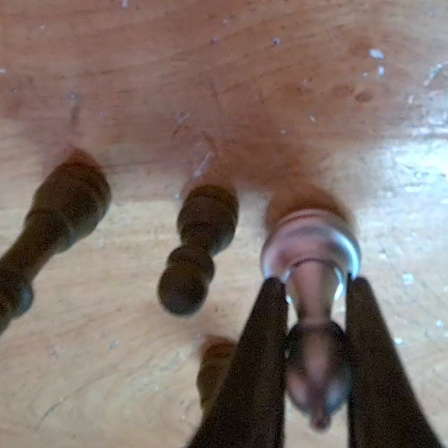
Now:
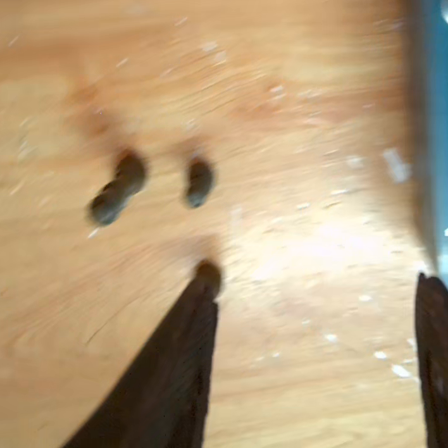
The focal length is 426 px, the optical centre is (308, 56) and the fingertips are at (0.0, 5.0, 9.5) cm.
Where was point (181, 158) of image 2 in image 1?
[171, 174]
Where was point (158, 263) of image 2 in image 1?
[142, 332]
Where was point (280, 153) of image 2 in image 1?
[366, 186]
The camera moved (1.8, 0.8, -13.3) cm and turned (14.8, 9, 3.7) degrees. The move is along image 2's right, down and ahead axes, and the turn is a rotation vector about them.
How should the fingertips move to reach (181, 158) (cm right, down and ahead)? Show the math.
Match in image 1: (171, 174)
Lens distortion: small
Corrected for the turn = (171, 174) rotated by (-14.8, -9, -3.7) degrees = (83, 332)
Parallax in y = 332 - 158 = 174 px
Pixels from centre = 332 - 56 = 276 px
Depth = (focal length × move down - pixels from centre × move ahead) / parallax = (426 × 0.8 - 276 × (-13.3)) / 174 = (340.8 - (-3670.8)) / 174 = 4011.6 / 174 = 23.1 cm
Right of the camera ≈ -6.9 cm
Down from the camera ≈ 5.1 cm
From the fingertips = (right, down, depth) - fingertips = (-6.9, 5.1, 23.1) - (0.0, 5.0, 9.5) = (-6.9, 0.1, 13.6) cm
If I closed now, would that point be between the fingertips? no
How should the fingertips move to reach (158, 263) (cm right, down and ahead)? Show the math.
Match in image 1: (142, 332)
Lens distortion: small
Corrected for the turn = (142, 332) rotated by (-14.8, -9, -3.7) degrees = (30, 582)
Parallax in y = 582 - 263 = 319 px
Pixels from centre = 582 - 56 = 526 px
Depth = (focal length × move down - pixels from centre × move ahead) / parallax = (426 × 0.8 - 526 × (-13.3)) / 319 = (340.8 - (-6995.8)) / 319 = 7336.6 / 319 = 23.0 cm
Right of the camera ≈ -8.1 cm
Down from the camera ≈ 10.5 cm
From the fingertips = (right, down, depth) - fingertips = (-8.1, 10.5, 23.0) - (0.0, 5.0, 9.5) = (-8.1, 5.5, 13.5) cm
If I closed now, would that point be between the fingertips? no
